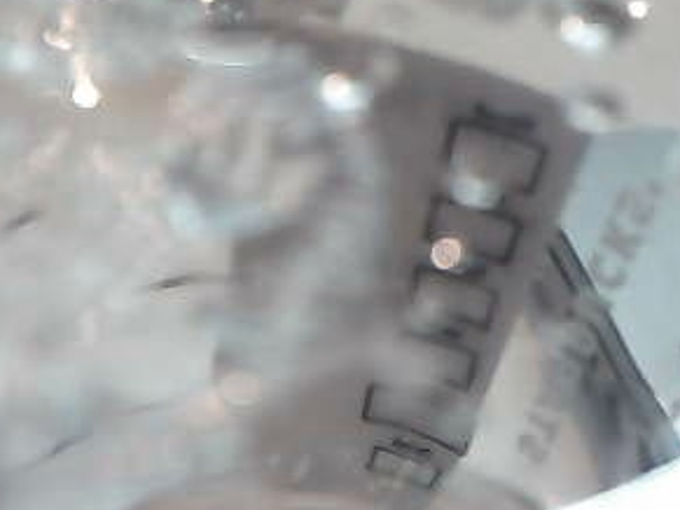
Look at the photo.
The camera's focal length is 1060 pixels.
Between the surface at (531, 1) and the surface at (185, 143), which is at greater depth? surface at (531, 1)
Between the surface at (185, 143) and the surface at (106, 150), how far is it? (Unit: cm) Number only. 1.7
What's the depth of the surface at (181, 171) in this frame? (Unit: cm) Number only. 23.3
Compute the norm of the vector from the surface at (181, 171) to the surface at (68, 26). (Unit: cm) Number only. 6.1
Checking: how far is the surface at (68, 26) from my camera right now? (Unit: cm) Number only. 26.5
distance from camera to the surface at (89, 167)? (Unit: cm) Number only. 23.2
Tell me how far it is between the surface at (531, 1) and the surface at (1, 83). (Unit: cm) Number only. 15.3
How far away from the viewer does the surface at (1, 83) sit? (Unit: cm) Number only. 24.8
